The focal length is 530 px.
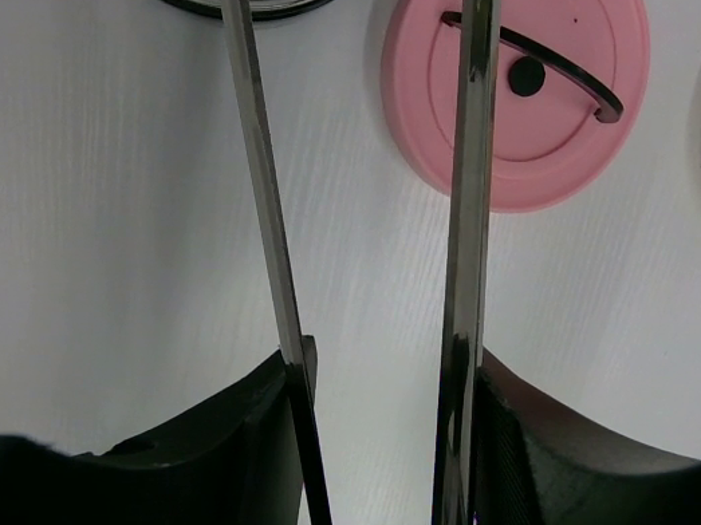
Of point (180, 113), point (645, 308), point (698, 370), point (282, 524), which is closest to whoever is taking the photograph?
point (282, 524)

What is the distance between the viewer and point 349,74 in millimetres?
228

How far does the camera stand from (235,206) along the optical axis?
23.6 centimetres

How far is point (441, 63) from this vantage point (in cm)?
21.6

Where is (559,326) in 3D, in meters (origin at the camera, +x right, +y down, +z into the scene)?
(0.118, 0.036, 0.288)

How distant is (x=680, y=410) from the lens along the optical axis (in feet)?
1.073

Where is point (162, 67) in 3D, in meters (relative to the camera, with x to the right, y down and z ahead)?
(-0.075, -0.078, 0.214)

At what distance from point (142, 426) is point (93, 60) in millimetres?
166

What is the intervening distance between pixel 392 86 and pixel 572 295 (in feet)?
0.507

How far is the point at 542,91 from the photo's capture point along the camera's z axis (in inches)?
8.97

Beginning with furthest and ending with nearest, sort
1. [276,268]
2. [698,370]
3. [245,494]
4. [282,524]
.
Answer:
[698,370] > [276,268] > [282,524] > [245,494]

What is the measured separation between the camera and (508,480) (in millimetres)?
85

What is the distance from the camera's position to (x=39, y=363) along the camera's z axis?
241 millimetres

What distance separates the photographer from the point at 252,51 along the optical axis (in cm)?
21.5

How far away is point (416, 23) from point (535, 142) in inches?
2.94

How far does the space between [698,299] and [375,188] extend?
0.701 feet

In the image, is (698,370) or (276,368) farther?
(698,370)

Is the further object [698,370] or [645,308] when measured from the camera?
[698,370]

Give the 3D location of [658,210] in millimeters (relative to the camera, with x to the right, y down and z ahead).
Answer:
(169, -28, 278)

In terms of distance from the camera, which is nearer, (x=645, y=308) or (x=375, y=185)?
(x=375, y=185)

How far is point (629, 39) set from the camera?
8.93 inches

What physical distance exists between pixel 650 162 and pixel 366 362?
0.600 ft

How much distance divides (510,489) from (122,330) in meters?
0.206
